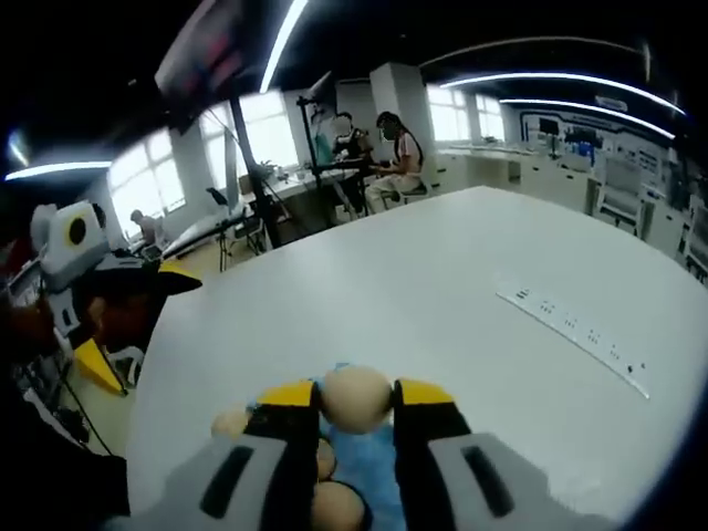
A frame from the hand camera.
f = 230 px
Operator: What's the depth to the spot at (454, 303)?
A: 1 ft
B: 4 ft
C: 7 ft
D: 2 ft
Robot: A
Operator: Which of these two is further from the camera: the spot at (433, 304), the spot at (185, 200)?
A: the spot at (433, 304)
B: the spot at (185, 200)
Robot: B
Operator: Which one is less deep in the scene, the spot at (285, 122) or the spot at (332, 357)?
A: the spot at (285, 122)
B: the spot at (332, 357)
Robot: B
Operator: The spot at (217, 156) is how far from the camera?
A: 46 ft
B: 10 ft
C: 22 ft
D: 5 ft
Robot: B
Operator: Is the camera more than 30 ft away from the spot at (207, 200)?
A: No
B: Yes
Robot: A
